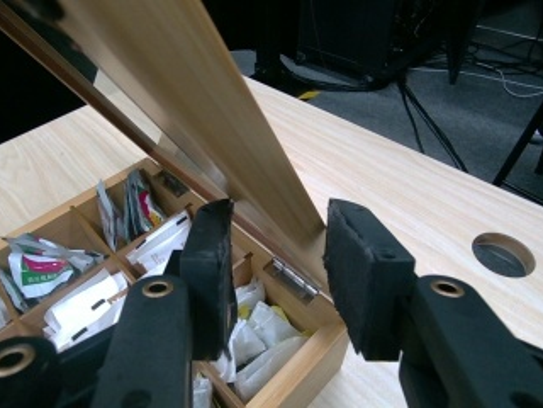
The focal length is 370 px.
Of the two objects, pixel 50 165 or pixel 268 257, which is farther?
pixel 50 165

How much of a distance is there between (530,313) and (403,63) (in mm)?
1660

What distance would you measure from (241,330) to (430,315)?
172 mm

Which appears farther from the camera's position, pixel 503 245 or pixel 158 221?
pixel 503 245

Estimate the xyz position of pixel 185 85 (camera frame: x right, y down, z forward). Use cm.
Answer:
(-1.3, -1.8, 5.6)

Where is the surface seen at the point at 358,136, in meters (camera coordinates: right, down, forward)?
(0.109, -0.084, 0.472)

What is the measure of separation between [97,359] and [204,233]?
32 mm

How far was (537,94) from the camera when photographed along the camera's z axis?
169.2cm

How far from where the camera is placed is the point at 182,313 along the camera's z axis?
6.1 cm

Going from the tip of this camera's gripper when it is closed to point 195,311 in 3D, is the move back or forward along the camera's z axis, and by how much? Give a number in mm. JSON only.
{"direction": "back", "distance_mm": 40}

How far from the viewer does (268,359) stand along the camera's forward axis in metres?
0.218

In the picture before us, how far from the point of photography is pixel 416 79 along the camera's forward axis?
1821 millimetres

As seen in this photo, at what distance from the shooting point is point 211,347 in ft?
0.246

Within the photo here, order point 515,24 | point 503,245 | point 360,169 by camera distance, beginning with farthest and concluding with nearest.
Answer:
point 515,24 → point 360,169 → point 503,245

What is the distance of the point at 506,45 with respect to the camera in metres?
1.995

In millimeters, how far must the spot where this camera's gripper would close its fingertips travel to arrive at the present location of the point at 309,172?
319

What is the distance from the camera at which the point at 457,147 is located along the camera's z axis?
1.450m

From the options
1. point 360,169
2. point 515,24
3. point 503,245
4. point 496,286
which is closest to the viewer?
point 496,286

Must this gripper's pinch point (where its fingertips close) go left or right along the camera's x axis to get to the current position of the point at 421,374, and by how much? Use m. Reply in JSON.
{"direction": "right", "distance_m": 0.025}

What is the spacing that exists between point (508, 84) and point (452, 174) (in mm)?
1690

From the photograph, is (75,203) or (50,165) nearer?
(75,203)

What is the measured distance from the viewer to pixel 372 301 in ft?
0.244

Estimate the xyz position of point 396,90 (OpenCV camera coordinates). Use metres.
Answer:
(0.577, -0.526, 1.753)

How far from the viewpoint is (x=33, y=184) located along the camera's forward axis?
1.378 feet

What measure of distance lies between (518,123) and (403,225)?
1.495 meters

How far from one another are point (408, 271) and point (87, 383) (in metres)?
0.061

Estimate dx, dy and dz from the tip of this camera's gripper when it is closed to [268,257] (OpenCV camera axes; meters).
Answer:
(-0.003, 0.030, 0.138)
